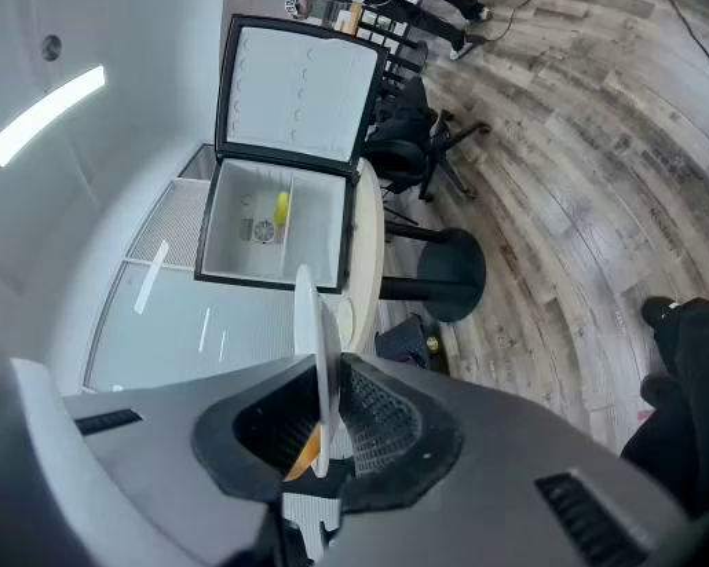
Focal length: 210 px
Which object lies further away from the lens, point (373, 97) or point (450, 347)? point (450, 347)
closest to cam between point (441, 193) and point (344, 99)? point (344, 99)
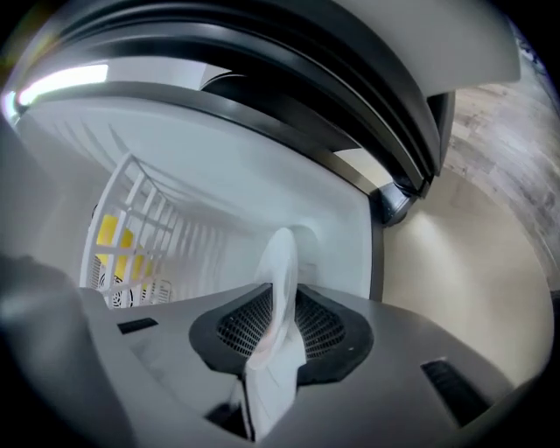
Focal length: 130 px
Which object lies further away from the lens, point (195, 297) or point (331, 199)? point (195, 297)
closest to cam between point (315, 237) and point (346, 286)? point (346, 286)
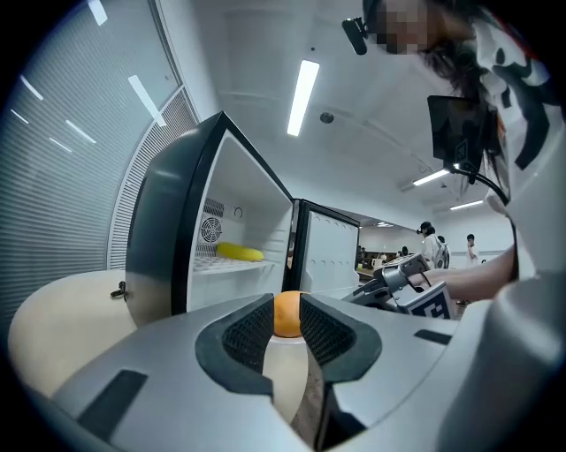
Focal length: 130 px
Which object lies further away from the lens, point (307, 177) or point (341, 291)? point (307, 177)
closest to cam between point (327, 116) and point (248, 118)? point (327, 116)
